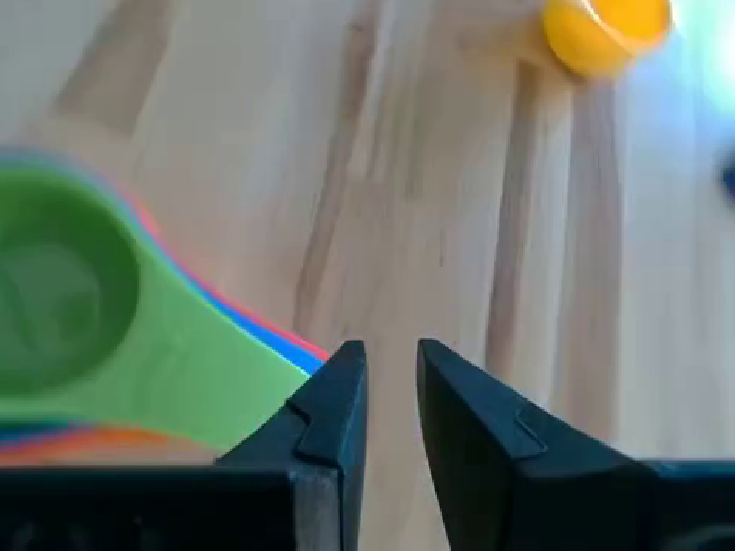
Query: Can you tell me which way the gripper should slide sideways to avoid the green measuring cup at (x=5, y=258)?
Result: right
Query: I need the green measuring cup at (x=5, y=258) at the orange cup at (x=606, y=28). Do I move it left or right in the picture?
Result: right
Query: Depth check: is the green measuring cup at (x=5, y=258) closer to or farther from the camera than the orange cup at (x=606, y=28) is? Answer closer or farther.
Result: closer
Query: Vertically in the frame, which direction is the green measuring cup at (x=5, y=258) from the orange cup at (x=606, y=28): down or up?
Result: down
